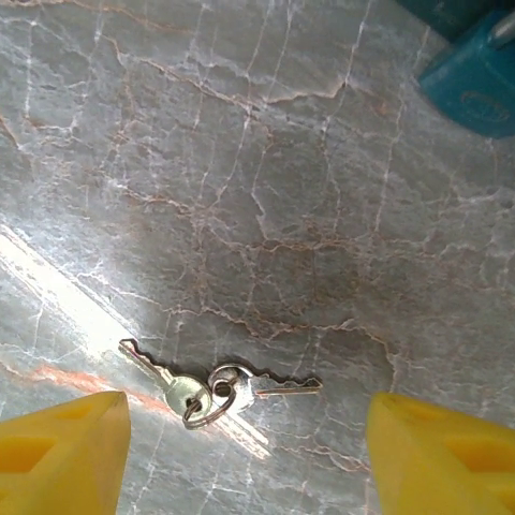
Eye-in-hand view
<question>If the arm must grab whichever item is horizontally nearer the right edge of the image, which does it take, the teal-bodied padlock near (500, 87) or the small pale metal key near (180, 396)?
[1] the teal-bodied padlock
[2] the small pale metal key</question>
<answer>[1]</answer>
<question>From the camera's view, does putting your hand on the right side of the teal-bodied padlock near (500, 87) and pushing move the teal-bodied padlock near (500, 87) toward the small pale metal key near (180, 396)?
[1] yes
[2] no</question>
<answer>[1]</answer>
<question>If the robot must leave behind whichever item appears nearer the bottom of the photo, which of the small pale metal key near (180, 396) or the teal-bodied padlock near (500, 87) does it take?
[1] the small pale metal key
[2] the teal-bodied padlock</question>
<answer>[2]</answer>
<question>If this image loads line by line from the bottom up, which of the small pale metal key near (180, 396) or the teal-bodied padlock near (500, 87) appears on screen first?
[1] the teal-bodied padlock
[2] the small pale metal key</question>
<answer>[2]</answer>
